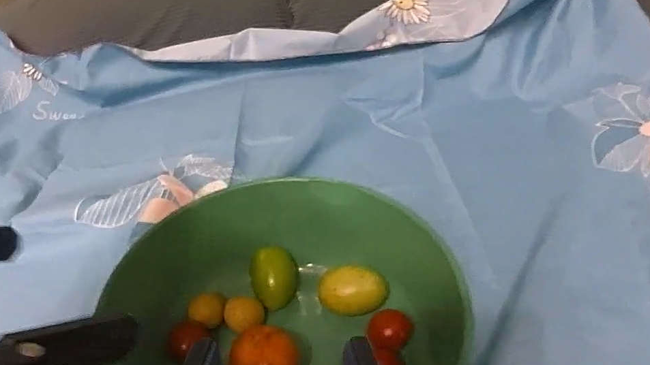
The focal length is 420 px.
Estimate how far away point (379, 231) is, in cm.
27.0
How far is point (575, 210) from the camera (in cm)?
33.0
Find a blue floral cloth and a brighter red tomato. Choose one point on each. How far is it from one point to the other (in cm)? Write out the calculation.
Blue floral cloth: at (565, 152), depth ≈ 39.8 cm
Brighter red tomato: at (390, 327), depth ≈ 25.3 cm
Gap across the image ≈ 29.9 cm
Depth gap = 39.8 - 25.3 = 14.5 cm
Straight-line distance = sqrt(gap across the image^2 + depth gap^2) = sqrt(29.9^2 + 14.5^2) = 33.2 cm
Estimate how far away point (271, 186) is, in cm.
28.3
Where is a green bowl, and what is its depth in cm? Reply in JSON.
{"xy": [197, 250], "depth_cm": 29.0}
